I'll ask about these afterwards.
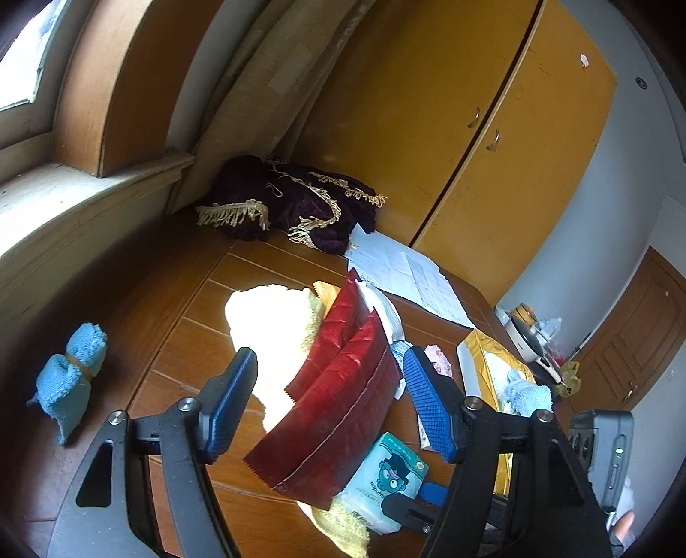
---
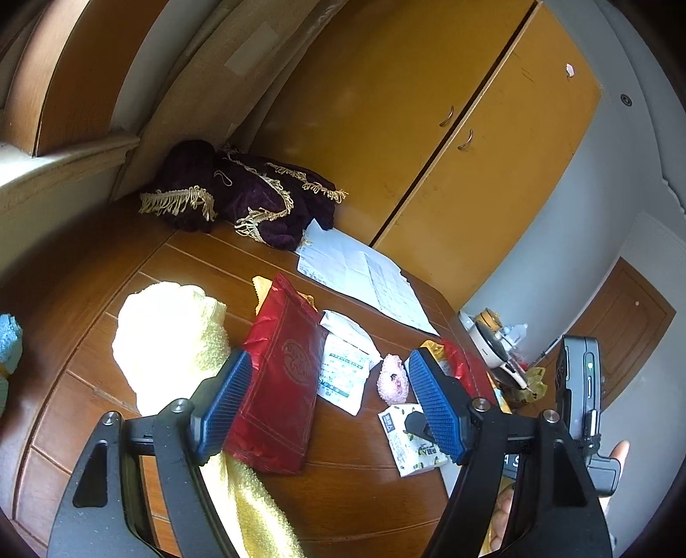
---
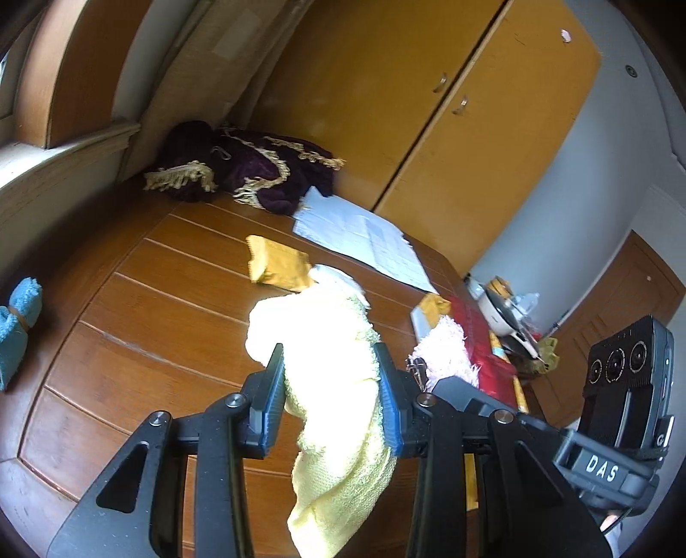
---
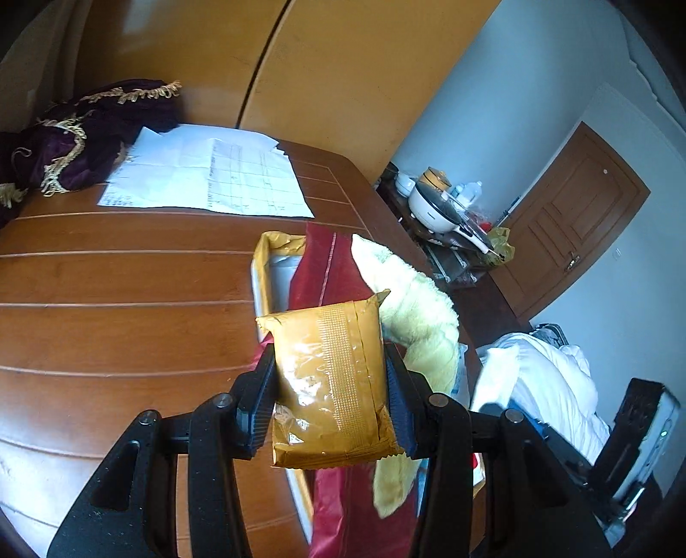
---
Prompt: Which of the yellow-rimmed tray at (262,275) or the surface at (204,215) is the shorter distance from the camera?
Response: Closer: the yellow-rimmed tray at (262,275)

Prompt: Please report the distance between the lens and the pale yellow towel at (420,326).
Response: Roughly 18.3 cm from the viewpoint.

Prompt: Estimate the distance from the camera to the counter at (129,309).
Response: Looks like 17.9 cm.

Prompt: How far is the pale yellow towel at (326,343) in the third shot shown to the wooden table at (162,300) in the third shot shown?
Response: roughly 17.5 cm

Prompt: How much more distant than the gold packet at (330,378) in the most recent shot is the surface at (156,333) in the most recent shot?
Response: Around 8.4 cm deeper.

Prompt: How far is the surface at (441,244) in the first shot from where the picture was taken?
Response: Looks like 70.0 cm.

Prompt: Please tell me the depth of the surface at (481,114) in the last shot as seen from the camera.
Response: Around 122.2 cm.

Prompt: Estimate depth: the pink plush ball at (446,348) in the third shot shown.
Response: Looks like 12.8 cm.

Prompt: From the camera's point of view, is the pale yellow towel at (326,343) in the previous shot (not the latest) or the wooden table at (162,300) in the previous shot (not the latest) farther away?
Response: The wooden table is farther.

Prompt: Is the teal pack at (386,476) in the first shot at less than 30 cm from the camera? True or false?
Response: true

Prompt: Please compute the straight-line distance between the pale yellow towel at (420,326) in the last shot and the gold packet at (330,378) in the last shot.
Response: 10.8 cm

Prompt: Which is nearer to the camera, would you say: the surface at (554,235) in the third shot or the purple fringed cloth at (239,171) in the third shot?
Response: It's the purple fringed cloth at (239,171) in the third shot.

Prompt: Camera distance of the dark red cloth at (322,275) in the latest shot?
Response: Its depth is about 21.2 cm.

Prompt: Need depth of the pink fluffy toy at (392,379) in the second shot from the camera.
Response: 24.6 cm, roughly.

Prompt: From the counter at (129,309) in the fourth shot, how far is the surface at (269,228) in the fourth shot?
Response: Estimated: 19.4 cm.

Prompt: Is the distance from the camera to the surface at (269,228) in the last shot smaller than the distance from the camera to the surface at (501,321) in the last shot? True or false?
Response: true

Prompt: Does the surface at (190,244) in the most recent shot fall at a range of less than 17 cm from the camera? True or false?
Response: false

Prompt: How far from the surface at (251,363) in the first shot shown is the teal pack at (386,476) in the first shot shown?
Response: 14.0 cm

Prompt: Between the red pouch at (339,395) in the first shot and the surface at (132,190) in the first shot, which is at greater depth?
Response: The surface at (132,190) in the first shot, it's more distant.

